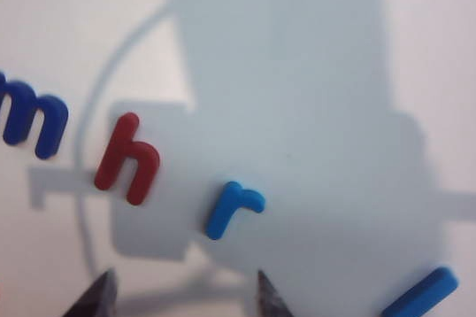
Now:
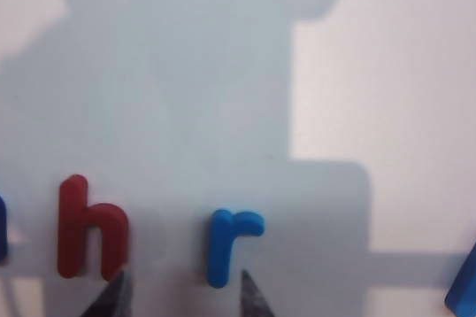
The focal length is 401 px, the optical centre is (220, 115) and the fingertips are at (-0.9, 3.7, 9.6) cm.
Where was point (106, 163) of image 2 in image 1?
[158, 113]
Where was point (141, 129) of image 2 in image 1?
[193, 96]
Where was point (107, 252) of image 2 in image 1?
[137, 181]
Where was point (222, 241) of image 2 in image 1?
[227, 207]
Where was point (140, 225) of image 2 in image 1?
[168, 170]
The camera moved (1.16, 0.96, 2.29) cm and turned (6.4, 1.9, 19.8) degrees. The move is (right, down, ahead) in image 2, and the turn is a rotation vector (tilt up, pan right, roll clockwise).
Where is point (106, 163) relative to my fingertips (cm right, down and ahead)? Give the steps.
Same point in image 1: (158, 113)
Lens distortion: small
Without the rotation = (158, 113) rotated by (-6.4, -1.9, -19.8) degrees = (155, 181)
Disparity in x = 155 - 106 = 49 px
Pixels from centre = 155 - 220 = -65 px
Depth = (focal length · move right - pixels from centre · move ahead) / disparity = (401 · 1.16 - (-65) · 2.29) / 49 = (465.16 - (-148.85)) / 49 = 614.01 / 49 = 12.5 cm
Right of the camera = (x - centre x) · depth / focal length = (106 - 220) · 12.5 / 401 = -3.6 cm
Down from the camera = (y - centre y) · depth / focal length = (163 - 115) · 12.5 / 401 = 1.5 cm
From the fingertips = (right, down, depth) - fingertips = (-3.6, 1.5, 12.5) - (-0.9, 3.7, 9.6) = (-2.7, -2.2, 2.9) cm
Between the fingers? no
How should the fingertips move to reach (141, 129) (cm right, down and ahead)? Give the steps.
Same point in image 1: (193, 96)
Lens distortion: small
Without the rotation = (193, 96) rotated by (-6.4, -1.9, -19.8) degrees = (183, 153)
Disparity in x = 183 - 141 = 42 px
Pixels from centre = 183 - 220 = -37 px
Depth = (focal length · move right - pixels from centre · move ahead) / disparity = (401 · 1.16 - (-37) · 2.29) / 42 = (465.16 - (-84.73)) / 42 = 549.89 / 42 = 13.1 cm
Right of the camera = (x - centre x) · depth / focal length = (141 - 220) · 13.1 / 401 = -2.6 cm
Down from the camera = (y - centre y) · depth / focal length = (129 - 115) · 13.1 / 401 = 0.5 cm
From the fingertips = (right, down, depth) - fingertips = (-2.6, 0.5, 13.1) - (-0.9, 3.7, 9.6) = (-1.7, -3.2, 3.5) cm
Between the fingers? no
